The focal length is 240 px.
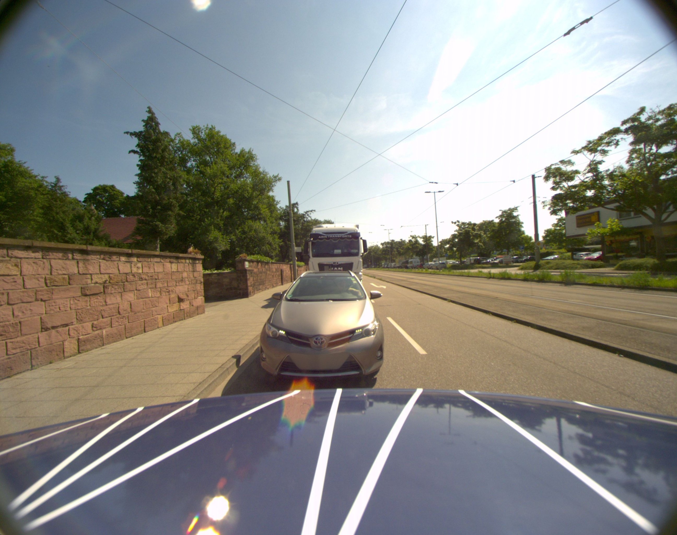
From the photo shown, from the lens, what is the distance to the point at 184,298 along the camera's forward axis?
7.13 m

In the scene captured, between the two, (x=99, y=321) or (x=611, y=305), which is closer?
(x=99, y=321)

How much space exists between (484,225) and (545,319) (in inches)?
3157

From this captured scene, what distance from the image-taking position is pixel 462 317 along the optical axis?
734 centimetres

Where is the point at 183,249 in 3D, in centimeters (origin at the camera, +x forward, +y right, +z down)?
(3479, -2286, -301)

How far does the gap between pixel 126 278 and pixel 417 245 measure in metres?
64.1

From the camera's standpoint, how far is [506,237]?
40.2 m

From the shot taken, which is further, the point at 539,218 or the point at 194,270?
the point at 539,218

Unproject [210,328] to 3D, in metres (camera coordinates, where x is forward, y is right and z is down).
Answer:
(6.44, -3.49, 1.59)

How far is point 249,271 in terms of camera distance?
13.1m

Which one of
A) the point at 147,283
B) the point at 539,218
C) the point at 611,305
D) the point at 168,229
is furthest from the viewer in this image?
the point at 539,218

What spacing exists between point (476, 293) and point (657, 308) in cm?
541

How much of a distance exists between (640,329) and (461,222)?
4534cm

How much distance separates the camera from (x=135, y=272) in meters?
5.45

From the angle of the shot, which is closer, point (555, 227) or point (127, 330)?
point (127, 330)

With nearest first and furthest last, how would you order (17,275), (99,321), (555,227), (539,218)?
(17,275)
(99,321)
(539,218)
(555,227)

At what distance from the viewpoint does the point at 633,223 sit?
75.5ft

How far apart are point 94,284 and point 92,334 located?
0.94 meters

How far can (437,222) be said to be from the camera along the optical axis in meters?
29.2

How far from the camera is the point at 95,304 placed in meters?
4.56

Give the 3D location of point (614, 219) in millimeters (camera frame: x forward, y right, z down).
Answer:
(24562, 28429, -5214)

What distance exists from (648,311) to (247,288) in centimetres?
1452

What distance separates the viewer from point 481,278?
18.7m
